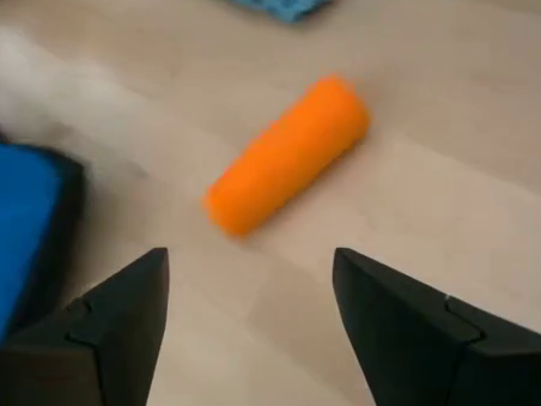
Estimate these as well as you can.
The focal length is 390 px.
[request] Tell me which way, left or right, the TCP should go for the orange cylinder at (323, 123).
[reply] Right
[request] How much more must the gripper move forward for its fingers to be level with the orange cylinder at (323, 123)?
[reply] 0.113 m
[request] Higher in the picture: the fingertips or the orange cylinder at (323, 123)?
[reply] The orange cylinder at (323, 123)
